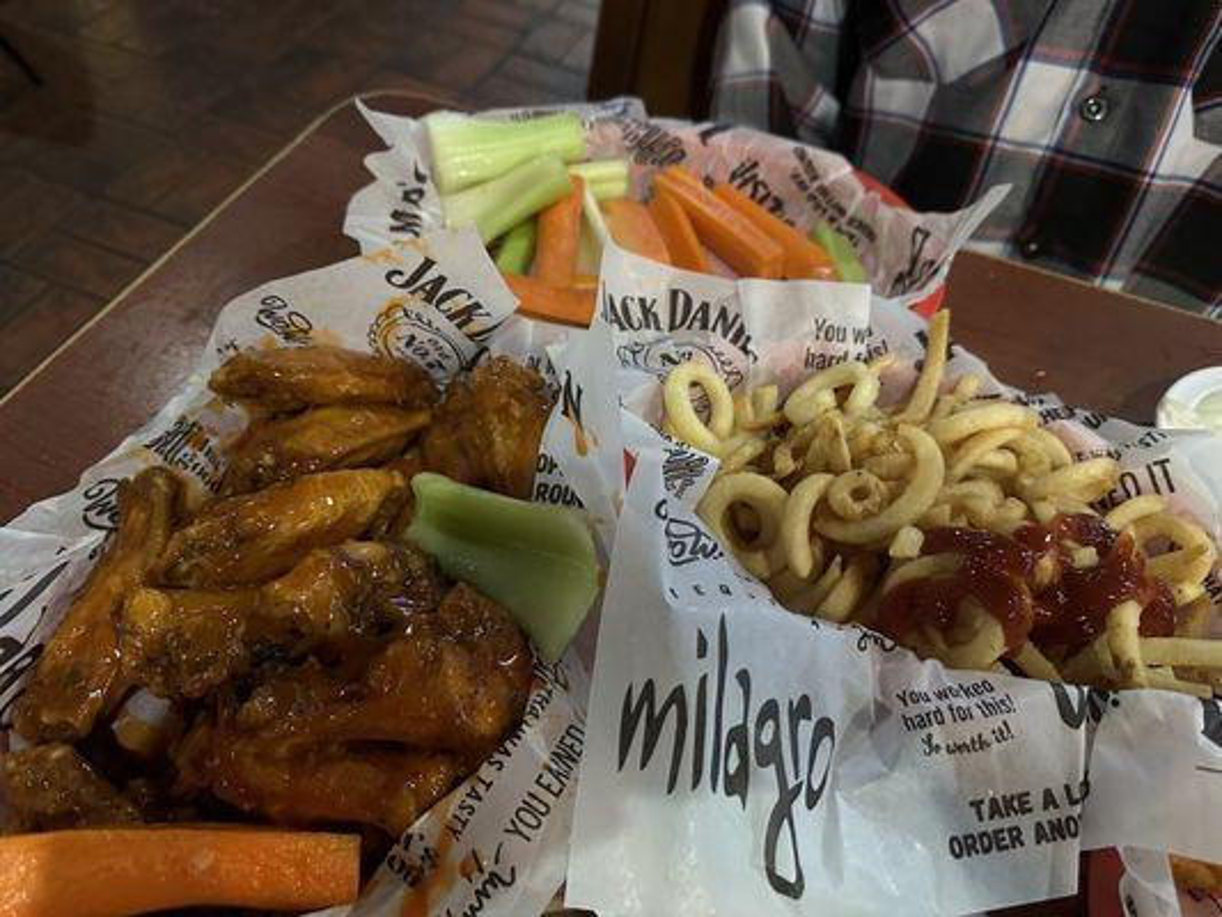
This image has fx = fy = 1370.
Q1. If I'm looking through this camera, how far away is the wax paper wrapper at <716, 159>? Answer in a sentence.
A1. From where the picture was taken, the wax paper wrapper at <716, 159> is about 24.4 inches away.

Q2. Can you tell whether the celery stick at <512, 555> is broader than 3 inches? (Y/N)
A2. N

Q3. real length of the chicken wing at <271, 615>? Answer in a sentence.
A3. From one end to the other, the chicken wing at <271, 615> is roughly 3.4 inches.

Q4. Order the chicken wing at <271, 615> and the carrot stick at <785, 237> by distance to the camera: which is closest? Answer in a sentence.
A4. Between the chicken wing at <271, 615> and the carrot stick at <785, 237>, the one that comes first in depth is the chicken wing.

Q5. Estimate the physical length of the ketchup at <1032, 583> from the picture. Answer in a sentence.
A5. Tip to tip, the ketchup at <1032, 583> measures about 3.1 inches.

